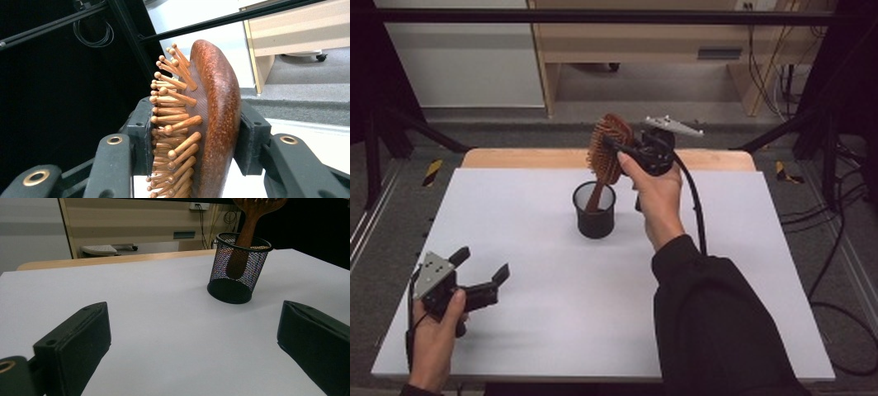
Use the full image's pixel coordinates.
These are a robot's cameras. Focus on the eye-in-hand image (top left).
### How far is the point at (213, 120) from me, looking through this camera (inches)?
2.9 inches

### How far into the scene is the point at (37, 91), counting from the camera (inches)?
42.1 inches

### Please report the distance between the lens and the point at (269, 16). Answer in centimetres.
107.9 centimetres

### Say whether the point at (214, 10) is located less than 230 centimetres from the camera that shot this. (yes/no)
yes

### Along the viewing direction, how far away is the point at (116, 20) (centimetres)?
131.1 centimetres

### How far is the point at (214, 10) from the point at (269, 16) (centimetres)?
34.2 centimetres

